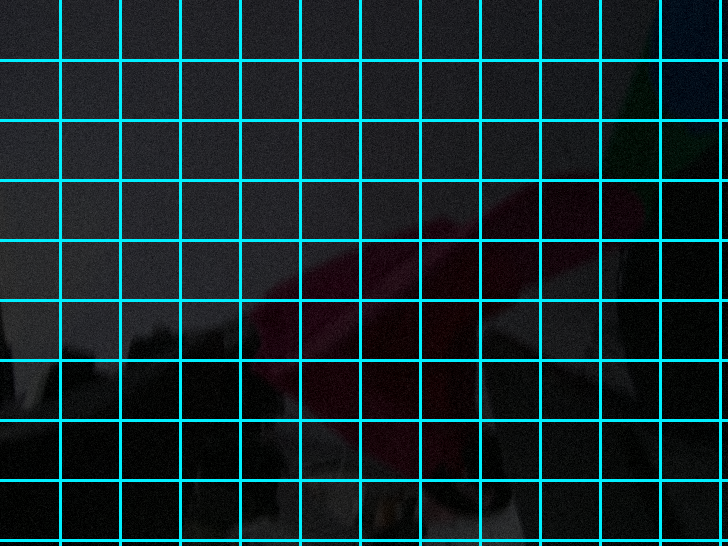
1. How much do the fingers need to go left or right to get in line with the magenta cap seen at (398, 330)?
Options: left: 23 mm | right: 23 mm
right: 23 mm
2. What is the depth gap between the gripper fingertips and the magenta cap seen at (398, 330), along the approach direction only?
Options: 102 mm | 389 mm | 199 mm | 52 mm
52 mm
